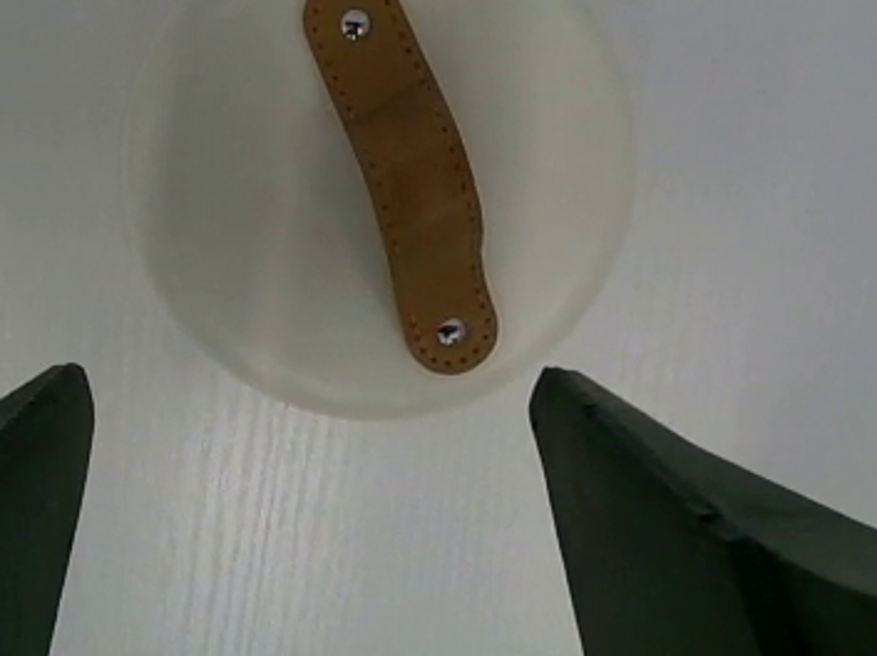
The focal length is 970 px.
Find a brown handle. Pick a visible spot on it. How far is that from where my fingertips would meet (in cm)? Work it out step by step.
Where the fingertips would meet: pixel (319, 398), depth ≈ 14.9 cm
Brown handle: pixel (363, 41), depth ≈ 18.5 cm
Ahead = object depth − fingertip depth = 18.5 − 14.9 = 3.6 cm
Right of the fingertips ≈ 0.8 cm
Down from the fingertips ≈ -6.3 cm
Total distance = √(ahead² + right² + down²) = √(3.6² + 0.8² + (-6.3)²) = 7.3 cm
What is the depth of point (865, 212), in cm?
23.4
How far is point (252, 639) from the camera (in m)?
0.233
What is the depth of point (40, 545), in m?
0.125
